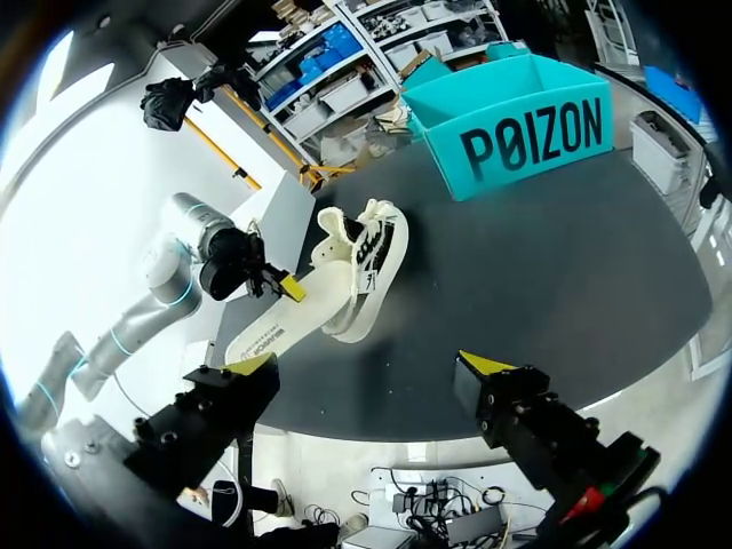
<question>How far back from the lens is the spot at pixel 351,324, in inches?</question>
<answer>Approximately 13.7 in.</answer>
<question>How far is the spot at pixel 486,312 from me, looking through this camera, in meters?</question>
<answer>Approximately 0.284 m.</answer>
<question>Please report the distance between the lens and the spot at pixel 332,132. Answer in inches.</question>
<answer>Approximately 90.5 in.</answer>
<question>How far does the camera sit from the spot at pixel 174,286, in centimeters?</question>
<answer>Approximately 32.2 cm.</answer>
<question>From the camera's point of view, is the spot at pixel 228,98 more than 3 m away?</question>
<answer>No.</answer>
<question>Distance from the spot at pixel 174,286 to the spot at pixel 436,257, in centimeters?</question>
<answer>Approximately 45.3 cm.</answer>
